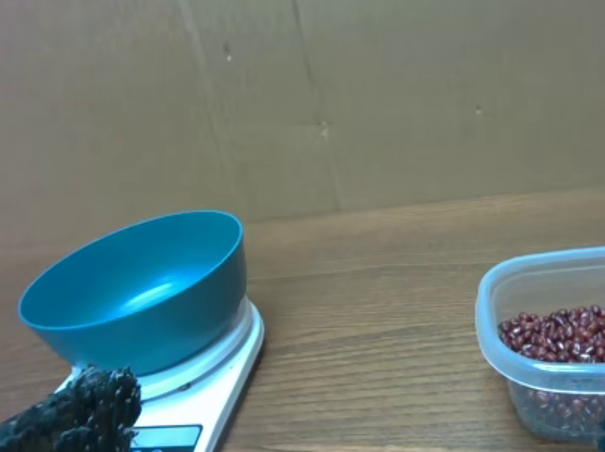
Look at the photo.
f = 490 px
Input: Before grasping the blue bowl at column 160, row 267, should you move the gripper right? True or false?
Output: False
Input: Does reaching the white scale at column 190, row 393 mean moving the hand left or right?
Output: Left
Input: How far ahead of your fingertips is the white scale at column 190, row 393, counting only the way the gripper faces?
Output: 19.0 cm
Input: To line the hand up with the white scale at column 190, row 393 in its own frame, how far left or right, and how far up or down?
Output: Left by 13.5 cm, down by 18.5 cm
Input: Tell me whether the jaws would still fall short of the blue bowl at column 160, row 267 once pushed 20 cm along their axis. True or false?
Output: True
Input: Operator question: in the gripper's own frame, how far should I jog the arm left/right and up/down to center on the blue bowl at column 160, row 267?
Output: Left by 20.5 cm, down by 15.7 cm
